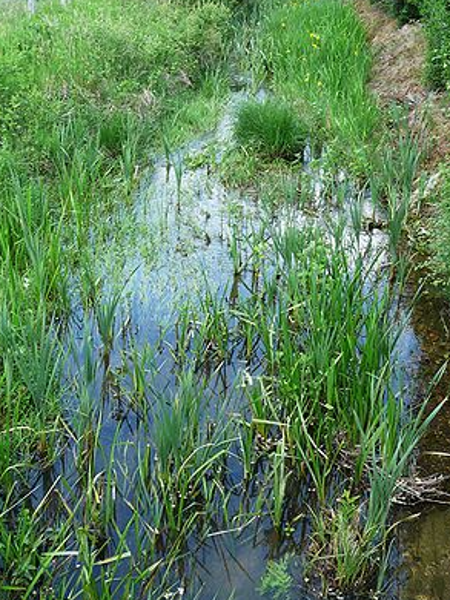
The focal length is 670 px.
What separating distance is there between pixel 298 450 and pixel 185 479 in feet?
1.67

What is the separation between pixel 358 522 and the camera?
266cm

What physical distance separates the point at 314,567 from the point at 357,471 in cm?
40

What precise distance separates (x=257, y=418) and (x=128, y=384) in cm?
78

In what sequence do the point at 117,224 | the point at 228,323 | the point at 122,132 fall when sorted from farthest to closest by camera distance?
the point at 122,132 > the point at 117,224 > the point at 228,323

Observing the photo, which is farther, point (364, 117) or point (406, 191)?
point (364, 117)

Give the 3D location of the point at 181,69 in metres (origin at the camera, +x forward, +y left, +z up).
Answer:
(8.76, 0.58, 3.09)

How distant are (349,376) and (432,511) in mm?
658

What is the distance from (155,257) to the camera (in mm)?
4753

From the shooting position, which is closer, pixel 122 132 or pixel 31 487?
pixel 31 487

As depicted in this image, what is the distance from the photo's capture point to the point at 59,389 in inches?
125

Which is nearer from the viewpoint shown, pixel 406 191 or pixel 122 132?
pixel 406 191

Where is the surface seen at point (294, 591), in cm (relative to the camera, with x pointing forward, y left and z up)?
(255, -25, -106)

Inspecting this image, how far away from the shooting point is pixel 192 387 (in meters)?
3.05

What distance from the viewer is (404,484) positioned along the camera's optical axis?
2.85m

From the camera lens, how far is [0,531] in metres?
2.40

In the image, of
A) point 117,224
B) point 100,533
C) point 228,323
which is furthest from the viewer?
point 117,224

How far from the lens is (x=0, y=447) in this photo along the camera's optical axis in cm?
255

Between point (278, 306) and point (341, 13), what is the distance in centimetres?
887

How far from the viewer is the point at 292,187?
5025 millimetres

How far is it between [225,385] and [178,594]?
1.26 metres

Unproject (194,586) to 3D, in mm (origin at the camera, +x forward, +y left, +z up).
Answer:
(2538, 112, -1043)

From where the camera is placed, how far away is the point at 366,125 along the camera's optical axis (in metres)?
6.44
